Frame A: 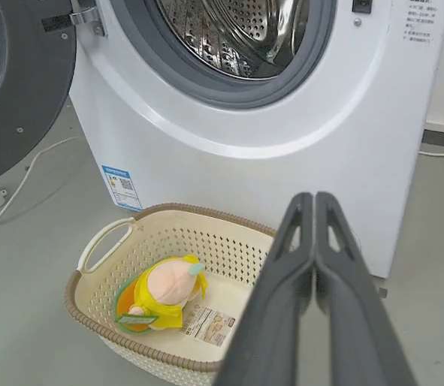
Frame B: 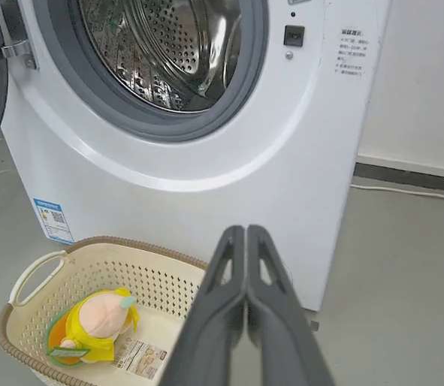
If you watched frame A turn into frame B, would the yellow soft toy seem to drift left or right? left
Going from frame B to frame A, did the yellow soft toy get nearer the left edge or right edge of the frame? right edge
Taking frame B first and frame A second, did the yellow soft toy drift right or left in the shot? right
